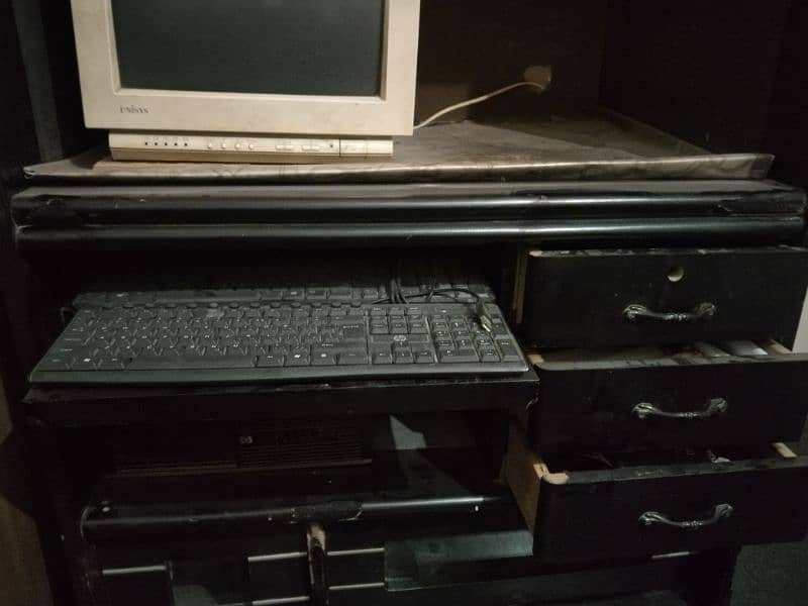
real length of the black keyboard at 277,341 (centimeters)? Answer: 43.4 cm or so.
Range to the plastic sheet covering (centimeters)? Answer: Approximately 103.2 cm.
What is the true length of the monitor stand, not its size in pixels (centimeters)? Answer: I'd guess 28.3 cm.
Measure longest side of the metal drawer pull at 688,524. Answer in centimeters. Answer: It's about 9.0 cm long.
